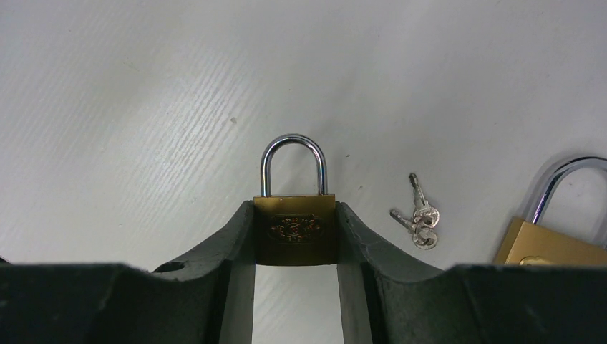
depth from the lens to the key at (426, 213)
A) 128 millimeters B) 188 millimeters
B

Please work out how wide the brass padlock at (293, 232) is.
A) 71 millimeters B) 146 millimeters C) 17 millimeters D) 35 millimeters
D

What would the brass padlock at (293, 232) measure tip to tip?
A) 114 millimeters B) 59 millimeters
B

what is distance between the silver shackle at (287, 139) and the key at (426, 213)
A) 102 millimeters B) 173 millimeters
A

